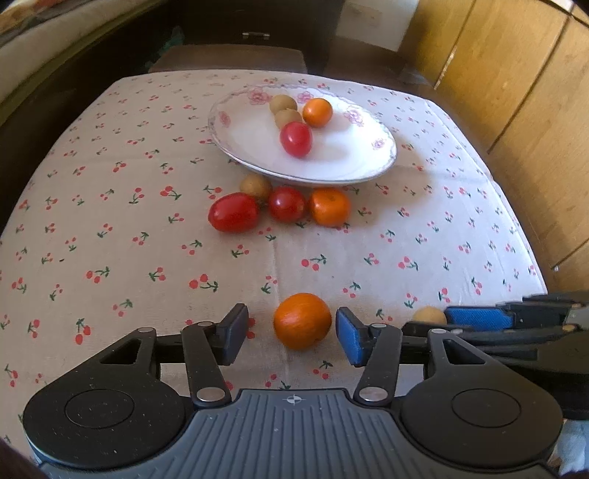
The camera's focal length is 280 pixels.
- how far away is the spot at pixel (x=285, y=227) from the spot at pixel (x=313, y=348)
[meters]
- Roughly 0.094 meters in a straight line.
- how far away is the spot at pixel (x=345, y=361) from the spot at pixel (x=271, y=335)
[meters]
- Roughly 0.050 meters in a straight line.
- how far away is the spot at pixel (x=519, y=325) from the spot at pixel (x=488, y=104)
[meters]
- Roughly 0.873 meters in a straight line.
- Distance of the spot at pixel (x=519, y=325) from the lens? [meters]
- The depth is 0.131 meters.
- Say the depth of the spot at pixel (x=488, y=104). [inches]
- 25.0 inches.
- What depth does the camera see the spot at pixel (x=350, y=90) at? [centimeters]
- I'd estimate 38.0 centimeters.
